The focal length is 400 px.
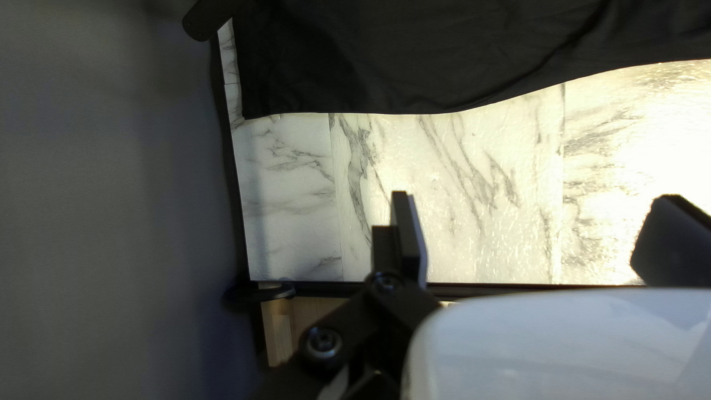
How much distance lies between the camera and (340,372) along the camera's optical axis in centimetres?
9.2

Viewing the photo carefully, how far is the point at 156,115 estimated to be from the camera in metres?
0.498

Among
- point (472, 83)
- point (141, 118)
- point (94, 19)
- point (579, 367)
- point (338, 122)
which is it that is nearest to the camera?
point (579, 367)

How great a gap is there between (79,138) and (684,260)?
1.572 ft

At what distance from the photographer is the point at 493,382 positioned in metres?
0.063

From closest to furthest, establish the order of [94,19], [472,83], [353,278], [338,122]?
[94,19]
[472,83]
[338,122]
[353,278]

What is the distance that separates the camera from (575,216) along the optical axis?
521 millimetres

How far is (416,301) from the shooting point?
0.314 feet

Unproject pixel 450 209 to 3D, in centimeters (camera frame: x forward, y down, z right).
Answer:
(55.6, 0.0, 12.9)

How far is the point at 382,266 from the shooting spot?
0.111m

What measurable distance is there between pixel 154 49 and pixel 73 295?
30.3 centimetres

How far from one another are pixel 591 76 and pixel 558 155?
0.325ft

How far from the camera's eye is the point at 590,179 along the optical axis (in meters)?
0.508

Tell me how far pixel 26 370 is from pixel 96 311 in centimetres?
7.8

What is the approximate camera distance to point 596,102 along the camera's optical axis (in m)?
0.488

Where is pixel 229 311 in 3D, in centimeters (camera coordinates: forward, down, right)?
(64.3, 16.4, -20.6)

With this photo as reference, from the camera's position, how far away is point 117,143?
444 mm

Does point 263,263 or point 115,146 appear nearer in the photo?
point 115,146

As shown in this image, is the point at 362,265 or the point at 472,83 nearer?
the point at 472,83

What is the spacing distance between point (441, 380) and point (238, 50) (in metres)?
0.601

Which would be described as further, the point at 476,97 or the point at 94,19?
the point at 476,97

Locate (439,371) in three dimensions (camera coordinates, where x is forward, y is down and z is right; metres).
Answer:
(0.065, 0.026, 0.013)

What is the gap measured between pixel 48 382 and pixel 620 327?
0.471 metres
